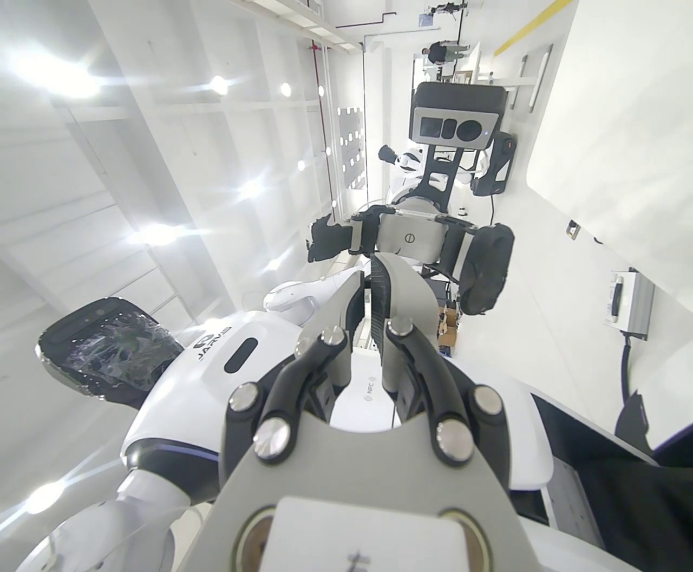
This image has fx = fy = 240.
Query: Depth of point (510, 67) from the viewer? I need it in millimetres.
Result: About 2948 mm.
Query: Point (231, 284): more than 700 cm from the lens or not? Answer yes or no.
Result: No.
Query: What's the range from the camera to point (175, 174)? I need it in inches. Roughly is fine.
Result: About 157 in.
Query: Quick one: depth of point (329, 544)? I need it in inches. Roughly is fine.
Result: About 2 in.
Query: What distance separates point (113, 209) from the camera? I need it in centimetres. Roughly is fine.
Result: About 355 cm.
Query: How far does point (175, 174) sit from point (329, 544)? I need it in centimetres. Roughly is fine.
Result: About 530 cm.
